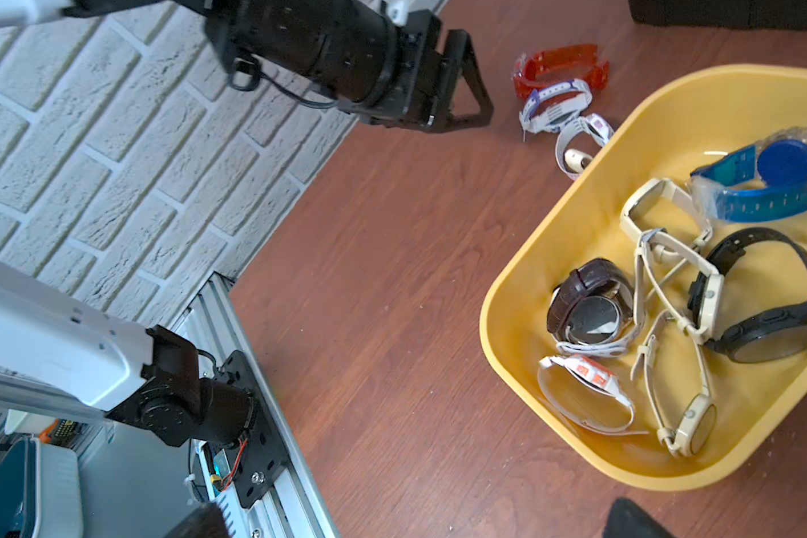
If the blue watch were pushed a little toward the left edge of the frame, would it get farther from the centre?
Answer: no
Which way must the camera pan, right or left, for the blue watch to leave the frame without ever passing the middle?
Answer: left
